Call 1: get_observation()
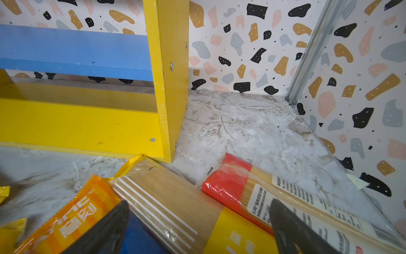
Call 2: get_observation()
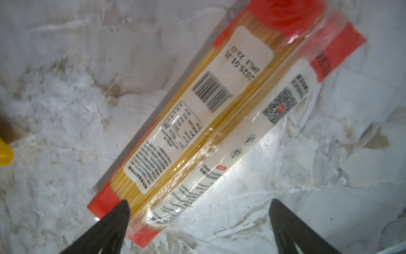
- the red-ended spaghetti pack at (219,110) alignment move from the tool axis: 2 centimeters right, then 5 centimeters up.
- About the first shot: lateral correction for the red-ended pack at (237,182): Right.
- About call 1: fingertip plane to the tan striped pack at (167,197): 5 centimeters.
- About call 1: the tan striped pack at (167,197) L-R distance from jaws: 3 centimeters left.
